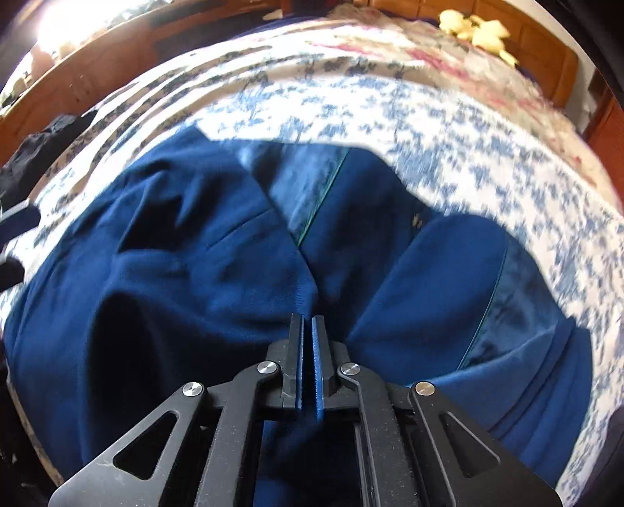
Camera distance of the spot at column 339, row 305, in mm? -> ~129 mm.
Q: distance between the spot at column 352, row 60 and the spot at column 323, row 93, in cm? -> ~13.0 cm.
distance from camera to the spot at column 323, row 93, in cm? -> ~27.1 cm.
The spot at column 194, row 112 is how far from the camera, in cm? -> ~24.8 cm.
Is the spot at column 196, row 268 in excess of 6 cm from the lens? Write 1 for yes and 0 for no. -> 1
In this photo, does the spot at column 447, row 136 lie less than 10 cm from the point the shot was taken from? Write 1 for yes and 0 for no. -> 0
